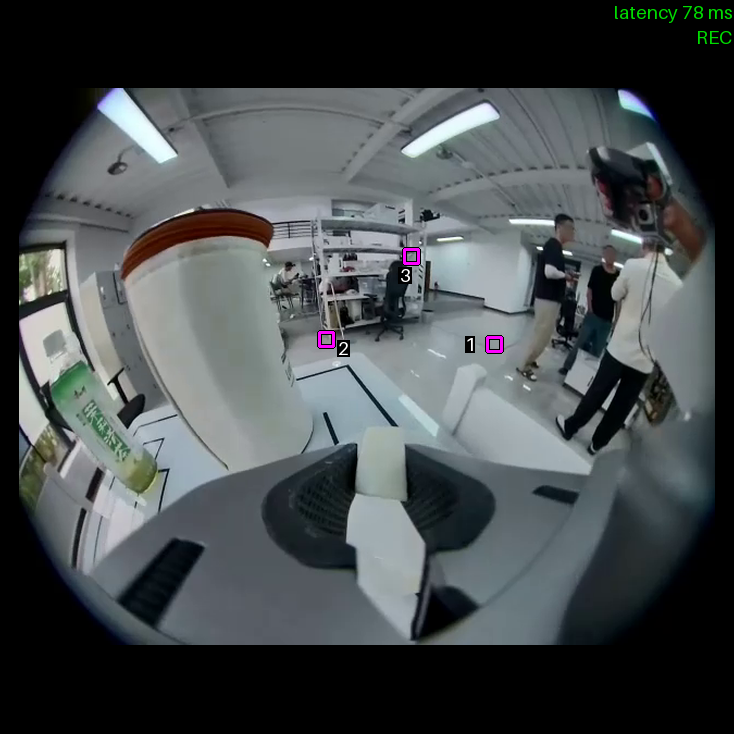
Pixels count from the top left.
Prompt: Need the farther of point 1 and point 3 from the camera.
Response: point 3

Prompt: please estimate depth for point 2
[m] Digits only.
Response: 2.69

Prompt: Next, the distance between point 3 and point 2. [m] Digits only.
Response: 2.52

